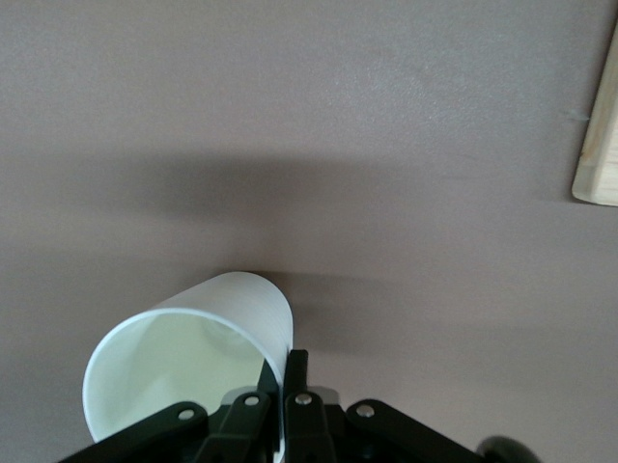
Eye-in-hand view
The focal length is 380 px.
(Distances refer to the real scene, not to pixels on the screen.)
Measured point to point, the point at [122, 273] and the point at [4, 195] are 7 cm apart.
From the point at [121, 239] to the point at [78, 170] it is 4 cm.
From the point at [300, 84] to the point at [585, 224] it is 16 cm.
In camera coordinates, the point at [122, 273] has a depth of 21 cm.
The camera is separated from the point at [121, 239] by 20 cm.
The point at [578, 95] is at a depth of 17 cm.
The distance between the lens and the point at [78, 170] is 19 cm.
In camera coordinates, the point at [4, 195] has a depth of 20 cm.
